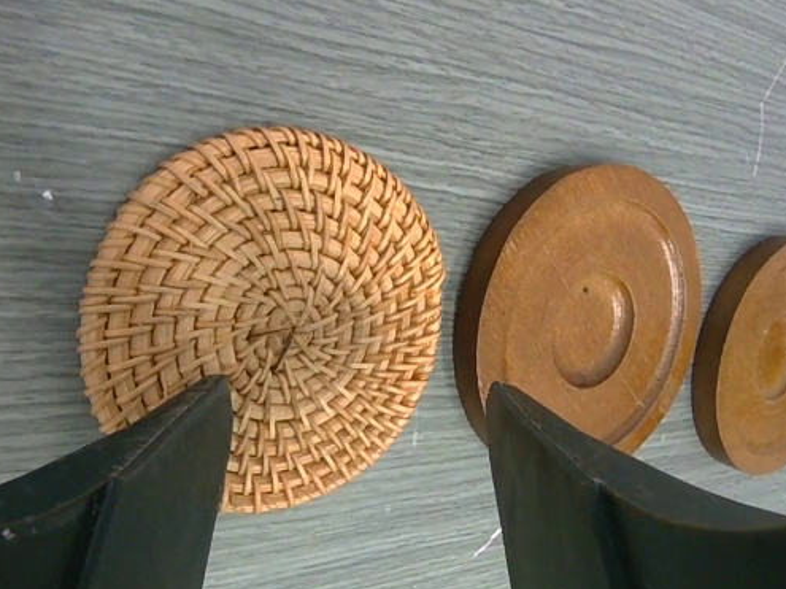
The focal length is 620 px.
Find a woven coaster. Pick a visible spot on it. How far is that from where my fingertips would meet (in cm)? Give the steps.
Where the fingertips would meet: pixel (355, 391), depth ≈ 14.9 cm
Woven coaster: pixel (272, 261), depth ≈ 15.0 cm
Forward = object depth - fingertip depth = 15.0 - 14.9 = 0.1 cm
Right of the fingertips ≈ -2.0 cm
Down from the fingertips ≈ -3.1 cm
Straight-line distance = √(forward² + right² + down²) = √(0.1² + (-2.0)² + (-3.1)²) = 3.7 cm
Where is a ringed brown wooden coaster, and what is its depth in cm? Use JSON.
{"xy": [772, 342], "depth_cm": 27.8}
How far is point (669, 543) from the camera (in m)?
0.06
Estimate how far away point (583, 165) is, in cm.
19.5
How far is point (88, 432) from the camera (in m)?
0.14
